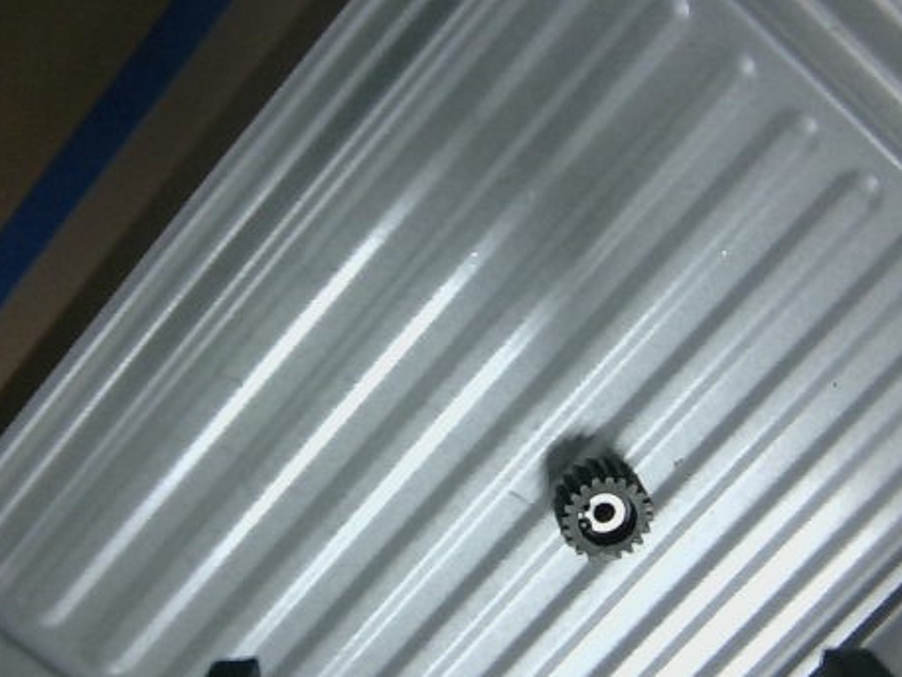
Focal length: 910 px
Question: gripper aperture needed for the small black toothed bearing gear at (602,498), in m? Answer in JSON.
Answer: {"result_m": 0.02}

